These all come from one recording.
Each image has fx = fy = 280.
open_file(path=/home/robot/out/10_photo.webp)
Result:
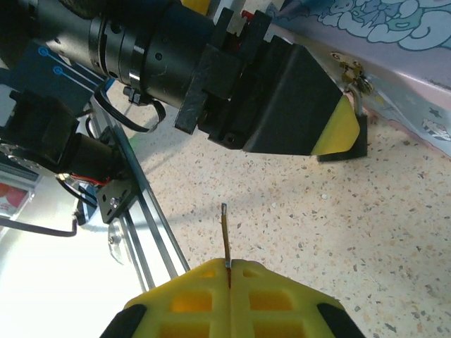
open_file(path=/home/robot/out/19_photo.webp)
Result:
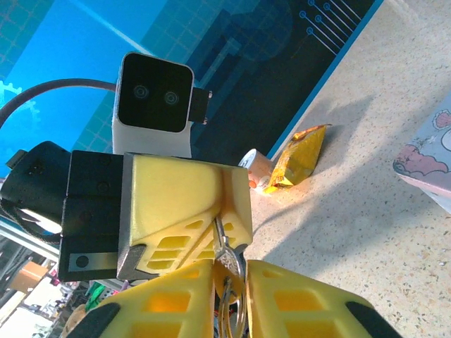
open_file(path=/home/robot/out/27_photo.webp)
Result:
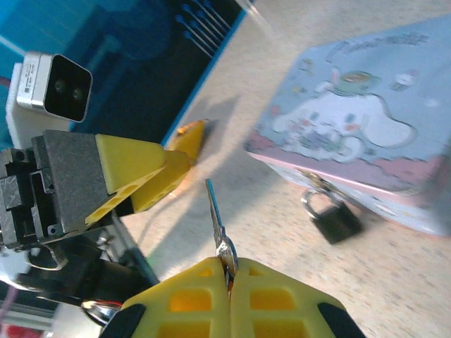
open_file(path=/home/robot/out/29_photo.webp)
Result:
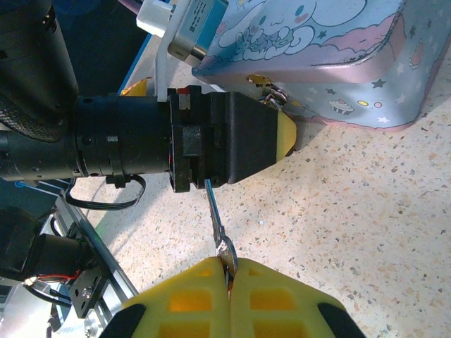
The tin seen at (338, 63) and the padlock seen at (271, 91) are 7.1 cm apart.
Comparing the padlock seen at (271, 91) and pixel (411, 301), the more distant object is the padlock seen at (271, 91).
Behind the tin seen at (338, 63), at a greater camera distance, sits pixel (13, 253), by 19.6 cm.
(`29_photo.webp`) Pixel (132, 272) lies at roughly 32.5 cm from the camera.
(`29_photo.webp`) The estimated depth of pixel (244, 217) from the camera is 24.1 cm.
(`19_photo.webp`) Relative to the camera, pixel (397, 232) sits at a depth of 26.3 cm.
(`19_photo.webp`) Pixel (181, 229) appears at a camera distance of 9.3 cm.
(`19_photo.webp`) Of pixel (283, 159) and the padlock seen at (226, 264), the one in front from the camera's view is the padlock seen at (226, 264).
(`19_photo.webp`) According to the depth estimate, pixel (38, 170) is 18.8 cm from the camera.
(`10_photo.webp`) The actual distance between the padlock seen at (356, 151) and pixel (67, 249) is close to 44.0 cm.
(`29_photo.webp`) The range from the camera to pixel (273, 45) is 18.3 cm.
